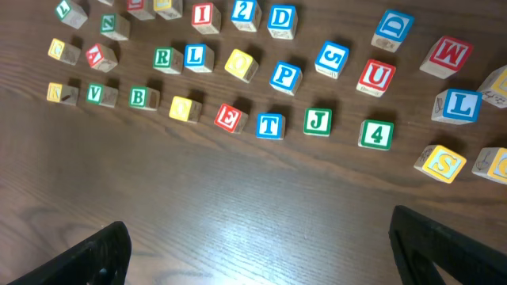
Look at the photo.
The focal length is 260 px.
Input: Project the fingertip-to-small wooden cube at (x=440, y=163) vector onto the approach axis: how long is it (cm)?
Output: Approx. 15.7 centimetres
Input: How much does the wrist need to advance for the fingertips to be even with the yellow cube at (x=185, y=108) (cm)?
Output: Approx. 26.4 centimetres
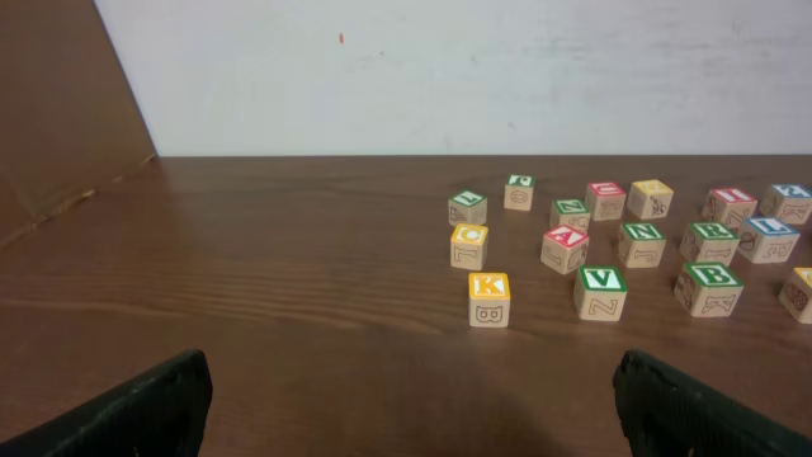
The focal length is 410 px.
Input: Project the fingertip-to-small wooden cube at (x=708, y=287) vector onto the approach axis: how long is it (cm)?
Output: Approx. 18.0 centimetres
